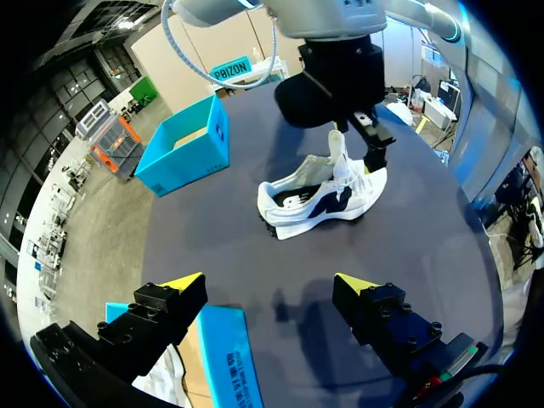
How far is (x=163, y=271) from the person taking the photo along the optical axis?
0.407 meters

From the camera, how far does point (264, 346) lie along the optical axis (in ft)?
0.861

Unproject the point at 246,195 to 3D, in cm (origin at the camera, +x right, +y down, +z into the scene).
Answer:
(-6.3, -3.2, 46.1)

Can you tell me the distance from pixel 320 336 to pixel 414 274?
21.5 centimetres

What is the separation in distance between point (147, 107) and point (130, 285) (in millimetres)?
7580

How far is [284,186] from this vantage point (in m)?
0.351

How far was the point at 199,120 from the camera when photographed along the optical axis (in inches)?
28.30

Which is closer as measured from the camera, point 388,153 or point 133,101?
point 388,153

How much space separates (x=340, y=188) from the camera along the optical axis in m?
0.302

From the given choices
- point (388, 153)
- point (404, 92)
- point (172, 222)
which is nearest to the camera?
point (388, 153)

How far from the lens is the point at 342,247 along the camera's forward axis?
326 millimetres

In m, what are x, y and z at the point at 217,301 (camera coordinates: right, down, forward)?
(-0.113, 0.197, 0.333)

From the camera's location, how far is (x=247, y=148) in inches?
22.36

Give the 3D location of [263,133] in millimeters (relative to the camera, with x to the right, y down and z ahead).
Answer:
(-23, -260, 590)

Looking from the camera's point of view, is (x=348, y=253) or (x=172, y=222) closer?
(x=348, y=253)

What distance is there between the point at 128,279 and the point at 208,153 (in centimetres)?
188.7

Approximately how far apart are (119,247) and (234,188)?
2291 millimetres

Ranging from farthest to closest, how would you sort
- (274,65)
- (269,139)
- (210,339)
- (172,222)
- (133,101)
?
(133,101) > (274,65) > (269,139) > (172,222) > (210,339)

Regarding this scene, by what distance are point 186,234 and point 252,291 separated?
24.9 centimetres

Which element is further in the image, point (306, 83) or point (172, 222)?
point (172, 222)

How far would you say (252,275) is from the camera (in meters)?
0.346

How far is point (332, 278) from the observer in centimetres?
30.2

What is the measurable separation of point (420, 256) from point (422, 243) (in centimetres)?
2.9
